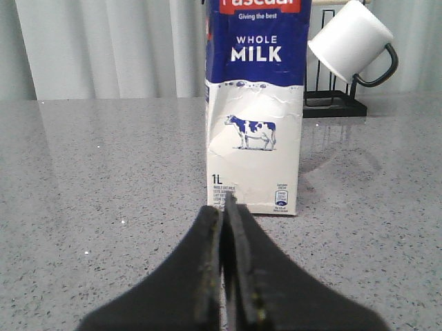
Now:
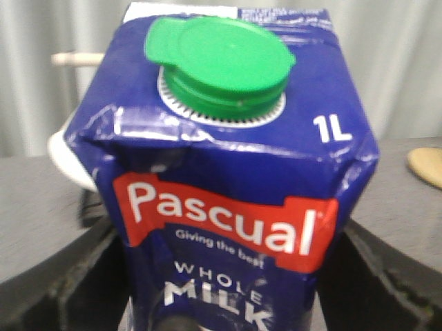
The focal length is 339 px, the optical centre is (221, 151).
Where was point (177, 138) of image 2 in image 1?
out of view
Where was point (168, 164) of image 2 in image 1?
out of view
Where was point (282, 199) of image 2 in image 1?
out of view
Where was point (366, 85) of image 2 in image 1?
out of view
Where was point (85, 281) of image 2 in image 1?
on the gripper
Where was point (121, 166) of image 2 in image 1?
out of view
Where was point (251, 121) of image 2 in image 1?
out of view
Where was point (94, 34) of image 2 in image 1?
hidden
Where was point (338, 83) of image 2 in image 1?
out of view
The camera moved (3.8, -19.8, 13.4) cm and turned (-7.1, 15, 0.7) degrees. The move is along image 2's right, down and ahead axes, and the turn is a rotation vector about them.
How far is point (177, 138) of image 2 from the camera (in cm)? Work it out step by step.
In image 1: out of view, so can't triangulate
Estimated depth ~ 6.7 cm
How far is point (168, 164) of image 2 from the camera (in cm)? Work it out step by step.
In image 1: out of view, so can't triangulate
Estimated depth ~ 7.0 cm
